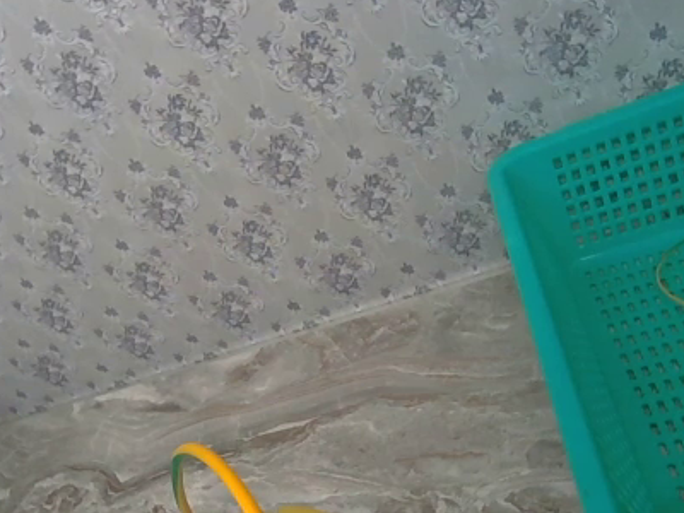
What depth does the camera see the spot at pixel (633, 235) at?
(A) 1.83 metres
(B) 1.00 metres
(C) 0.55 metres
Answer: C
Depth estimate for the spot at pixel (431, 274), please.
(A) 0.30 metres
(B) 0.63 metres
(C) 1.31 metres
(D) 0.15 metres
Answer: B
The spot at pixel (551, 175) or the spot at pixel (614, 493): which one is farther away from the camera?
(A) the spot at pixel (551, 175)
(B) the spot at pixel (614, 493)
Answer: A
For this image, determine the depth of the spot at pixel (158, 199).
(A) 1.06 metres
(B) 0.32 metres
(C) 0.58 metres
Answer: C
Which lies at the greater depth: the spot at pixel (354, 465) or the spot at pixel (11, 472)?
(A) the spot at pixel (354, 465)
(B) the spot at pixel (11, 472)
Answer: B
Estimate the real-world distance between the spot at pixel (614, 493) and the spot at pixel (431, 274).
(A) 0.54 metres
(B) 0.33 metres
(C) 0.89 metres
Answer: B
